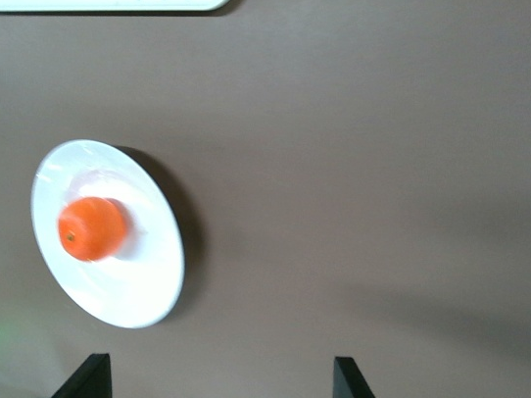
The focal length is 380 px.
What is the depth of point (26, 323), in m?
0.616
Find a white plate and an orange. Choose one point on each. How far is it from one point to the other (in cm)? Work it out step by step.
White plate: at (128, 288), depth ≈ 47.1 cm
Orange: at (92, 223), depth ≈ 40.7 cm
Difference in the image plane ≈ 8.3 cm
Depth difference = 47.1 - 40.7 = 6.4 cm
Total distance = √(difference in the image plane² + depth difference²) = √(8.3² + 6.4²) = 10.5 cm
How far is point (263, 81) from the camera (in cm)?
33.6
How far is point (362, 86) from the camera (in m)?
0.304
